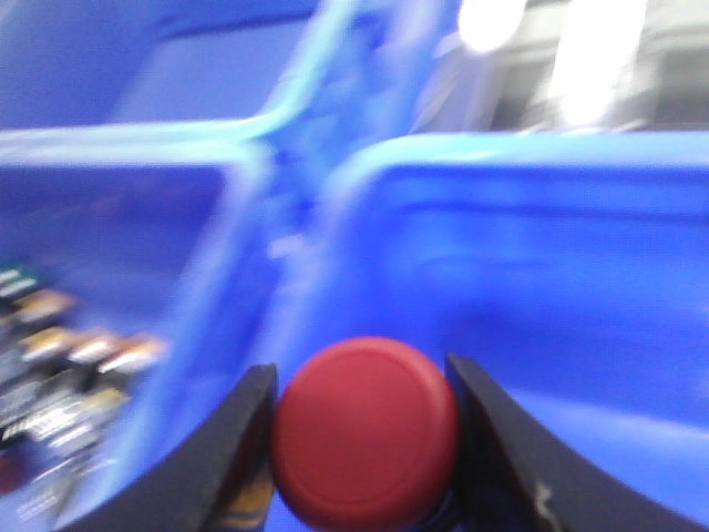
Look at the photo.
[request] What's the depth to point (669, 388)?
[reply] 27.2 centimeters.
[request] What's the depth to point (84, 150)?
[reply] 29.9 centimeters.
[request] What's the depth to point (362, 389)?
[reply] 10.0 centimeters.
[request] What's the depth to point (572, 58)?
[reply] 42.5 centimeters.
